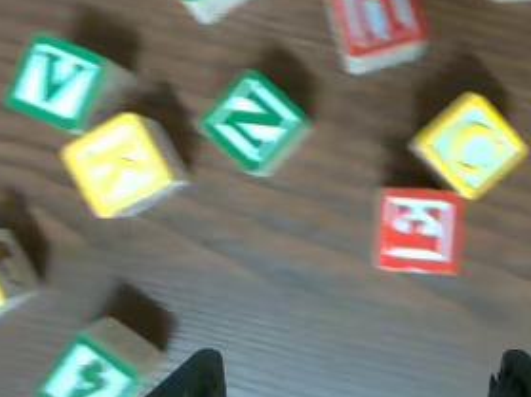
**Where, right or left, would the red-edged block near [419, 211] be in a left-right mirrored copy of the picture?**
left

**Because of the red-edged block near [419, 211], which side of the frame is the safe lane, left or right?**
left

